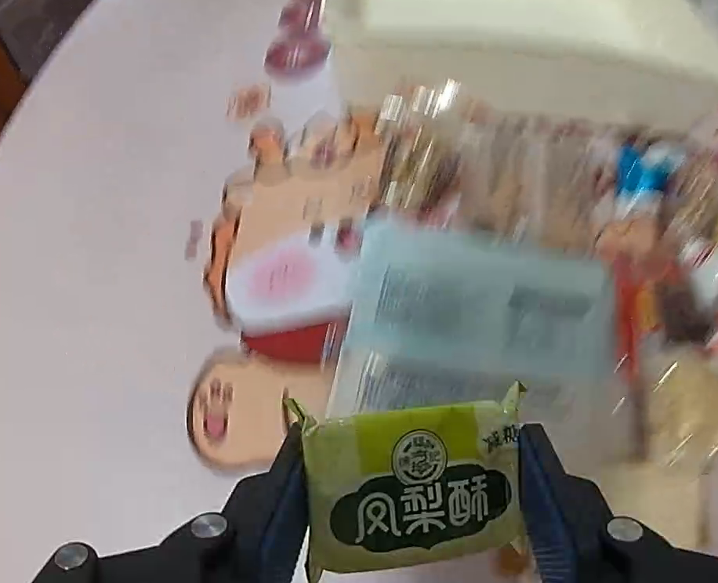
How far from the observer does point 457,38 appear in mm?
276

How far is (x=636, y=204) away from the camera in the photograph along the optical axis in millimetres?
306

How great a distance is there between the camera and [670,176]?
0.948 feet

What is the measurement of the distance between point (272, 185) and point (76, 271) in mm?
161

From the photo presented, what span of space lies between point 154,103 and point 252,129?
11.2 cm

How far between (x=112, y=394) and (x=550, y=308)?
0.269 metres

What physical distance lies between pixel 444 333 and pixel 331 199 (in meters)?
0.132

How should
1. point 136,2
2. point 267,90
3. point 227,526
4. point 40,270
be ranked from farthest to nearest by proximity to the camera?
point 136,2 > point 267,90 > point 40,270 > point 227,526

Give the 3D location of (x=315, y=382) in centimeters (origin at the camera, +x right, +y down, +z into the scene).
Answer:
(-2.5, 5.2, 27.3)

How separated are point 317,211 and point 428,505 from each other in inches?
9.76

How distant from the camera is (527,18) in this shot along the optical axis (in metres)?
0.416

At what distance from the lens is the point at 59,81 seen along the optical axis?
42.1cm

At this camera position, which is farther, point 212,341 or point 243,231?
point 243,231

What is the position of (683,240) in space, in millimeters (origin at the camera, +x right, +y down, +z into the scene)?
(219, -37, 273)

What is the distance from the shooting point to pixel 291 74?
15.18 inches

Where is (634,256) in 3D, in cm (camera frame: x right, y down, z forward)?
(16.6, -2.3, 25.8)

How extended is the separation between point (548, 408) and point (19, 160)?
1.614 ft

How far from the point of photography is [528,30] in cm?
40.7

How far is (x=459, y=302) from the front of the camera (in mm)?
251

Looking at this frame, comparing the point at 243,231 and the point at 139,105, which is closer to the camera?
the point at 243,231

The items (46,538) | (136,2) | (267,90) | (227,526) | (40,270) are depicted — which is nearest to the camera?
(227,526)

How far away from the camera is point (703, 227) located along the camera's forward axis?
0.897ft
